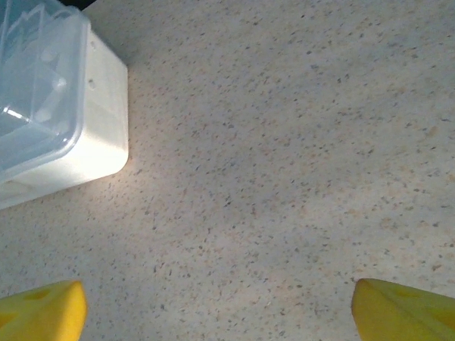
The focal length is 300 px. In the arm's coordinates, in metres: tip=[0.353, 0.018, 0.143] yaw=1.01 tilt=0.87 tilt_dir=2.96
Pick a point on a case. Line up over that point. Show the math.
Case: at (31, 99)
Spot straight below the gripper: (294, 289)
Offset right in the image ~ -0.162 m
Offset up in the image ~ 0.136 m
Image right, in the arm's axes = (cos(yaw), sin(yaw)) = (cos(1.01), sin(1.01)) = (0.532, 0.847)
Image up, in the arm's axes = (-sin(yaw), cos(yaw)) = (-0.847, 0.532)
Move = offset right * image right + offset up * image up = -0.162 * (0.532, 0.847) + 0.136 * (-0.847, 0.532) = (-0.201, -0.065) m
Goal = tip + move = (0.353, 0.018) + (-0.201, -0.065) = (0.152, -0.047) m
Length of the move = sqrt((-0.201)**2 + (-0.065)**2) = 0.211 m
Lined up before the move (within 0.02 m)? 0.211 >= 0.02, so no
